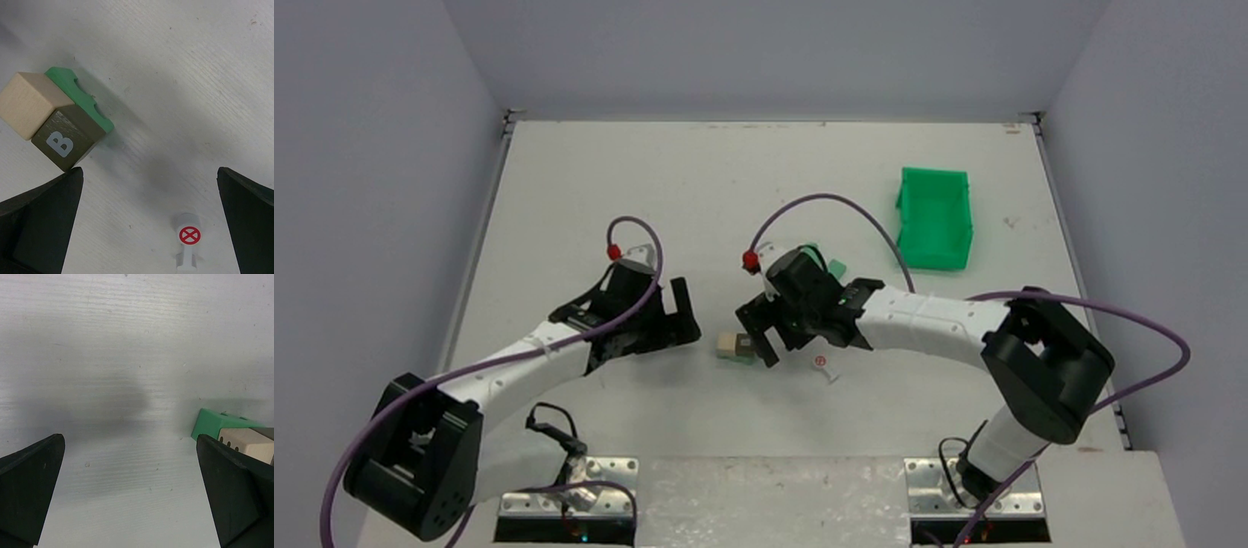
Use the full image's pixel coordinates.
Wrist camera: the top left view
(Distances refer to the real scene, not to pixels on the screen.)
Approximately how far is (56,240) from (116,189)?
9.5cm

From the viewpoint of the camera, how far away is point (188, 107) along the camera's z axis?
0.178 meters

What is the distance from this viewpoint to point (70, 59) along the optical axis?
7.30 inches

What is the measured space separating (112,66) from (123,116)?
0.040m

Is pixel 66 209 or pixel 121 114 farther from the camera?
pixel 121 114

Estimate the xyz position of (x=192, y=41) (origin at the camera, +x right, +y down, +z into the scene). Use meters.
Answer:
(0.042, -0.072, 0.167)

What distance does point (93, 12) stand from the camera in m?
0.175

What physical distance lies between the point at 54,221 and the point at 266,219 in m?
0.093

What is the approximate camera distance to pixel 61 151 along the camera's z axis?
0.458 feet

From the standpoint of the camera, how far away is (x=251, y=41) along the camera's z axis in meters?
0.161

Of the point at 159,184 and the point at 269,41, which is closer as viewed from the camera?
the point at 269,41

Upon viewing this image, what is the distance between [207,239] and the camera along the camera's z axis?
0.651 ft

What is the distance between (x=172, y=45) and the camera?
171 mm

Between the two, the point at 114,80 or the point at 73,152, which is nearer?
the point at 73,152

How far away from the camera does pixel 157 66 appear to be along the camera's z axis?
0.576 ft

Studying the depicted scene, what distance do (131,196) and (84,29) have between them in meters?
0.144

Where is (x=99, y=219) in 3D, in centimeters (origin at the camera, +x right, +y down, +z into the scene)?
(-3.5, 7.7, 21.1)
